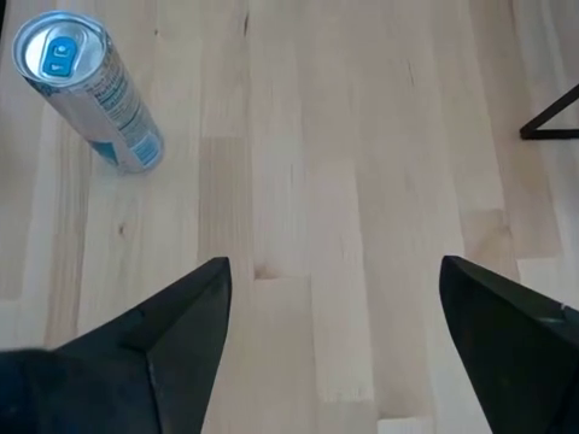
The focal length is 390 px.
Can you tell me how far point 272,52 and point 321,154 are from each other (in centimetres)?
11.8

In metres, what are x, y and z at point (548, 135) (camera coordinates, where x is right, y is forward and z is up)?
(0.256, 0.379, 0.081)

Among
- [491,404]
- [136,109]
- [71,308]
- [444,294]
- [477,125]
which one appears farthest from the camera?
[477,125]

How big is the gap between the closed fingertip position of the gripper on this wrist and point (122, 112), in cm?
22.0

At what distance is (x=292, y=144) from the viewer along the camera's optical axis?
363mm

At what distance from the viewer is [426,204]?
35.6 centimetres

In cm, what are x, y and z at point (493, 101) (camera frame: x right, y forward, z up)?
(20.6, 38.8, 11.6)

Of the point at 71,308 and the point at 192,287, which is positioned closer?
the point at 192,287

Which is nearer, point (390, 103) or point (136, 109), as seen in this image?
point (136, 109)

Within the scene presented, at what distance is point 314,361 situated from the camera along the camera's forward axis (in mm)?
316

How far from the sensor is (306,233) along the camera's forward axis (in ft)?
1.125

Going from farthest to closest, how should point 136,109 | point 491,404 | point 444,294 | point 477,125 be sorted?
point 477,125, point 136,109, point 444,294, point 491,404

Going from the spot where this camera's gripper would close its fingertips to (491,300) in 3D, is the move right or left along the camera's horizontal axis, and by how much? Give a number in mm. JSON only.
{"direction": "right", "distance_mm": 29}

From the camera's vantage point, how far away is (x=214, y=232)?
0.338 metres

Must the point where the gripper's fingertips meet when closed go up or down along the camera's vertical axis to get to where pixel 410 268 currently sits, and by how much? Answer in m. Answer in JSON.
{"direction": "down", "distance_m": 0.026}

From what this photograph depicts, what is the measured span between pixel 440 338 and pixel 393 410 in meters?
0.070

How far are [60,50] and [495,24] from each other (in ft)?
1.357

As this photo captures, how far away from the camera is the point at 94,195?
1.120 ft

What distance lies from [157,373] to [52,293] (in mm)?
309

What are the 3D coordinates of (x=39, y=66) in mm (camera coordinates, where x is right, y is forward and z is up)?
(-141, 223, 85)

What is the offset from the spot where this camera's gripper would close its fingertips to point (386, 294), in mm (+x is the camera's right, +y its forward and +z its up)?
(70, 224, -48)

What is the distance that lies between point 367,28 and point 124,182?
284 mm

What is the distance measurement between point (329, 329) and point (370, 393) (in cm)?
5.9

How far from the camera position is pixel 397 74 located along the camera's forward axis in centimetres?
38.9

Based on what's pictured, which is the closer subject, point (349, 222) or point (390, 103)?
point (349, 222)

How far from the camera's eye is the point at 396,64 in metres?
0.392

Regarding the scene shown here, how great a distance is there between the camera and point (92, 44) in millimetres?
229
